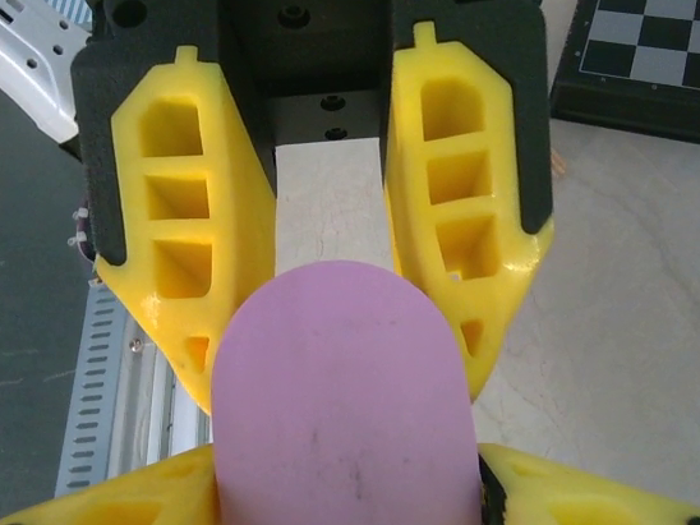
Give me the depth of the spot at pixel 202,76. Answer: About 85 millimeters
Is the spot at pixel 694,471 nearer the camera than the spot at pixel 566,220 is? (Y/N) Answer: Y
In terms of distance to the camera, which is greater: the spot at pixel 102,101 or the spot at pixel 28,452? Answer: The spot at pixel 28,452
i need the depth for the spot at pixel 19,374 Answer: About 421 millimeters
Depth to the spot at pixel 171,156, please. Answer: About 93 millimeters
